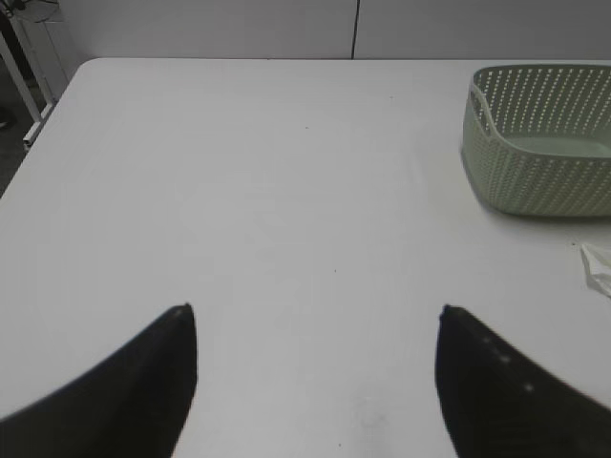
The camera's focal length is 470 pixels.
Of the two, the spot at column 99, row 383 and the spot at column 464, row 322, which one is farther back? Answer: The spot at column 464, row 322
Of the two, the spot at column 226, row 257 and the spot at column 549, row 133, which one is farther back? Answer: The spot at column 549, row 133
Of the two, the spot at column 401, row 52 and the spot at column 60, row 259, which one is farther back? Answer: The spot at column 401, row 52
